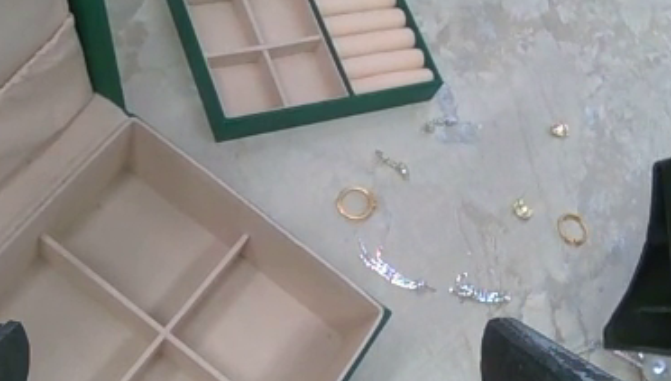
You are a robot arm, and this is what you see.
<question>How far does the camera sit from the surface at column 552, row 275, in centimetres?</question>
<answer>about 50.6 centimetres</answer>
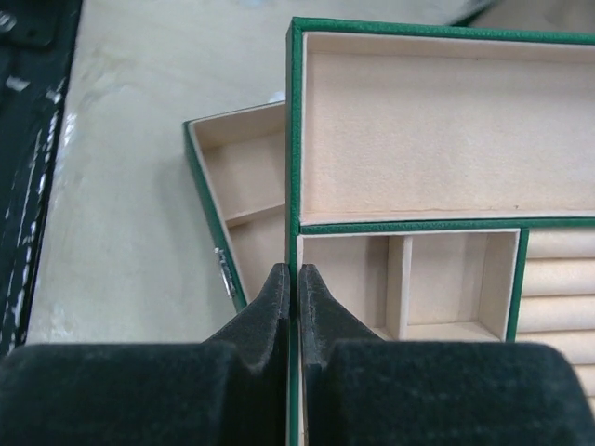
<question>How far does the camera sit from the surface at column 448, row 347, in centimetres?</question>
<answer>about 3.3 centimetres</answer>
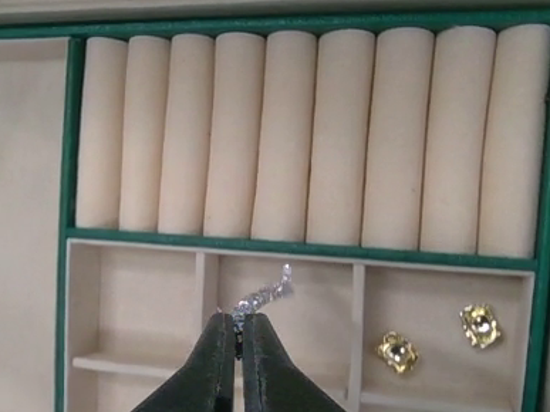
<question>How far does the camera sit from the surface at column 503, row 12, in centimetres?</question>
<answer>about 17.1 centimetres</answer>
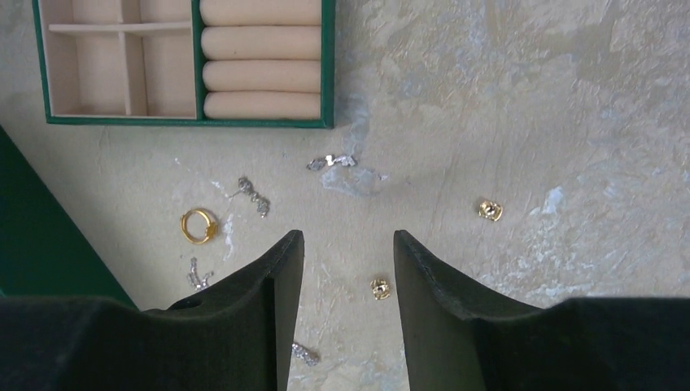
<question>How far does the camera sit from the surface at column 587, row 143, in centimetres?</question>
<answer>about 18.6 centimetres</answer>
